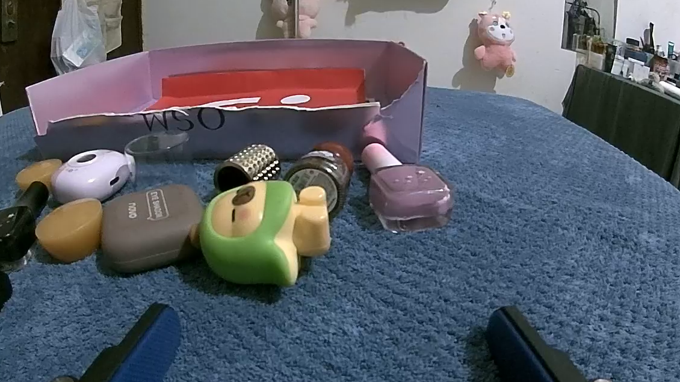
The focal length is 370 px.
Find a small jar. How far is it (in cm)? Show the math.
Position in the image: (327, 165)
Opposite edges: (300, 157), (348, 189)
Apparent span = √((348 - 300)² + (189 - 157)²) = 58 px
Physical span ≈ 2.7 cm
Depth = focal length · physical span / apparent span = 370 · 2.7 / 58 = 17.2 cm
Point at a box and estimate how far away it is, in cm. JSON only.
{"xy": [97, 106], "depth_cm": 32.0}
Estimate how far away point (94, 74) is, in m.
0.310
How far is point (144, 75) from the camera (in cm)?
40.5
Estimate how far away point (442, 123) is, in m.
0.337
